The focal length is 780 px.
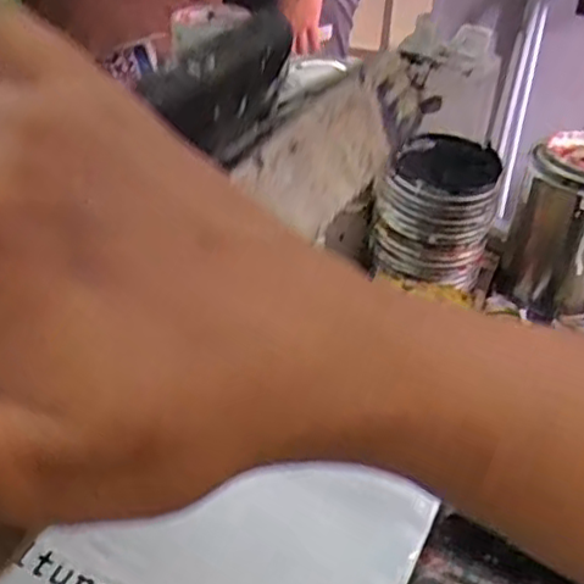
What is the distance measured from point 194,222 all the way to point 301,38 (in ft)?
4.863

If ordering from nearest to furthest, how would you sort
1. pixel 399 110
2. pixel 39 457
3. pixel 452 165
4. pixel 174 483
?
pixel 39 457, pixel 174 483, pixel 399 110, pixel 452 165

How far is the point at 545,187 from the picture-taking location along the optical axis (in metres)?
0.713

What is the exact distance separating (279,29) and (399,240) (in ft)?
1.454

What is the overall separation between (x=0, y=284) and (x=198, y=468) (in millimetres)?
55

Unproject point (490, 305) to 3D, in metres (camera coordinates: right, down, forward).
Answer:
(0.197, 0.013, 0.762)

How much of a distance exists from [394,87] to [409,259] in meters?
0.388

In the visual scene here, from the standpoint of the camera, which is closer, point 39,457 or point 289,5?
point 39,457

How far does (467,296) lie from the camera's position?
0.699 m

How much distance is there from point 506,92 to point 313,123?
5.423ft

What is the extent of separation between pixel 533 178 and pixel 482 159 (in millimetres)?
61

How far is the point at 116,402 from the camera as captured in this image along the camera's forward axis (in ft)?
0.481

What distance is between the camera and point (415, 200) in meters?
0.667

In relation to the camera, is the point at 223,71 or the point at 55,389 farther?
the point at 223,71

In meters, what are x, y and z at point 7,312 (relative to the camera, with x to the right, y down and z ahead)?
(-0.051, 0.004, 0.142)

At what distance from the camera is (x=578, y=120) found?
252.5cm

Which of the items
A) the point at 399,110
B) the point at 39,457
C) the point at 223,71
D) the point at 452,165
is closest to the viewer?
the point at 39,457

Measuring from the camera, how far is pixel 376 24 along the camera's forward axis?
189.7cm

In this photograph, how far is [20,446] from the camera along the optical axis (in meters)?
0.139

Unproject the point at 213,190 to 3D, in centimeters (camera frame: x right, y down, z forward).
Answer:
(-1.9, -2.4, 18.8)

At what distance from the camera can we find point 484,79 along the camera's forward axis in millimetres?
734

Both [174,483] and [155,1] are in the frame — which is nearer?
[174,483]

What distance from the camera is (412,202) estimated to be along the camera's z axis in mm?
669
